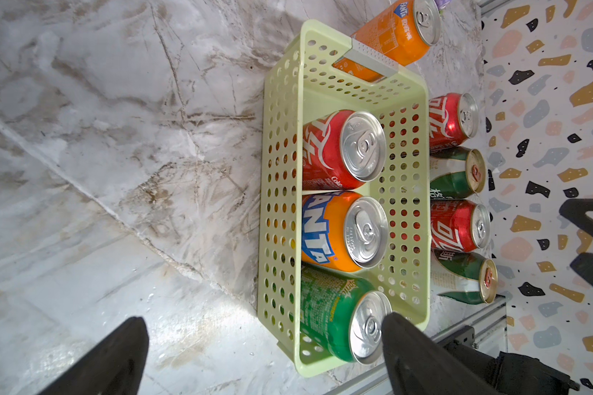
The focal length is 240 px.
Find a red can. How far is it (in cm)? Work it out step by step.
Position in the image: (459, 217)
Endpoints: (459, 200), (459, 250)
Apparent size = 250 - 200 = 50 px
Real size ≈ 6.2 cm
Depth = focal length * real size / apparent size = 240 * 6.2 / 50 = 29.8 cm
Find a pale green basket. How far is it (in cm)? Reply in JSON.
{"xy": [309, 89], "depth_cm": 32.0}
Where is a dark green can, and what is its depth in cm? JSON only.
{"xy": [343, 312], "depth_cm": 19.1}
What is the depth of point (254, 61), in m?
0.28
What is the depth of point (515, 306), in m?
0.63
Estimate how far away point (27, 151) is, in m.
0.18
